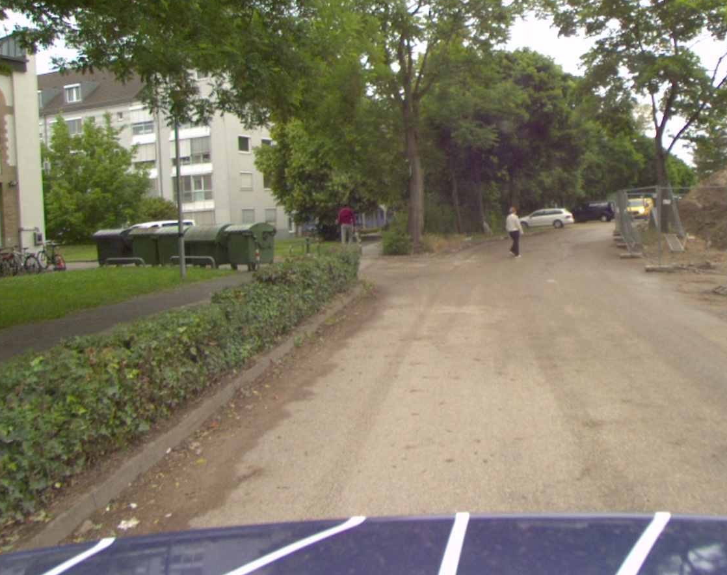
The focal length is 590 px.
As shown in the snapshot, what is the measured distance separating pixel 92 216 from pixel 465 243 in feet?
84.3

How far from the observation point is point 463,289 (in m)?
13.1

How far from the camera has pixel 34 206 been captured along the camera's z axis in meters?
23.8

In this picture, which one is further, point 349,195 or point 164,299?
point 349,195

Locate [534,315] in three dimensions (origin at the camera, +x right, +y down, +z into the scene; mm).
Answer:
(2857, 462, 9495)

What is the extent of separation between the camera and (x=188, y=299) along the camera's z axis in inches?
499

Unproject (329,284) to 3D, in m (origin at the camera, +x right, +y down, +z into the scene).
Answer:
(-0.45, -0.07, 9.93)

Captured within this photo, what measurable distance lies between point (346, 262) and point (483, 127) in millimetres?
14675

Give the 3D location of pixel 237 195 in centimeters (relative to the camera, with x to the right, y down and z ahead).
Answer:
(-985, -772, 5090)

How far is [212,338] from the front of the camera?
215 inches

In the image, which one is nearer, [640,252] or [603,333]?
[603,333]

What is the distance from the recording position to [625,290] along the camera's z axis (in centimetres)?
1134

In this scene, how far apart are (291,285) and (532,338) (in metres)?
3.29

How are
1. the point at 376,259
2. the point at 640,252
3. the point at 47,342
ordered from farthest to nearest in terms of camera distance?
the point at 376,259 > the point at 640,252 > the point at 47,342

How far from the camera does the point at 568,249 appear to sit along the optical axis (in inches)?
856

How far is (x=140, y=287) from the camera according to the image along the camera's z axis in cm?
1475

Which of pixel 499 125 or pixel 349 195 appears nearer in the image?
pixel 499 125

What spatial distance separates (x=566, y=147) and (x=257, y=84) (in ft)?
95.5

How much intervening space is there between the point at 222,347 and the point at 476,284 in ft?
29.3

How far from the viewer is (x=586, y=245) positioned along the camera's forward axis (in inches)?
896

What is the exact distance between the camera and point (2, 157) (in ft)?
75.5

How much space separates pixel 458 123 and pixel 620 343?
17.7 metres

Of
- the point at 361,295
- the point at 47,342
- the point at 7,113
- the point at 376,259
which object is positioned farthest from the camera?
the point at 7,113
